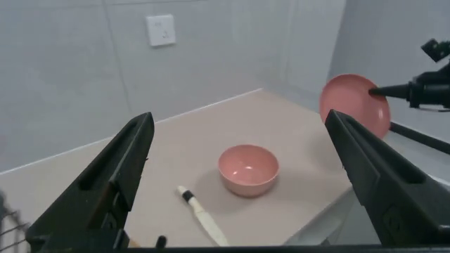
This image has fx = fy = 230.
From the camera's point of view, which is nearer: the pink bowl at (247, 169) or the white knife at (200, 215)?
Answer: white knife
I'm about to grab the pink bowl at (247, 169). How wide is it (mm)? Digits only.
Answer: 147
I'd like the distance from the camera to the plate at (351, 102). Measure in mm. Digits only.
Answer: 557
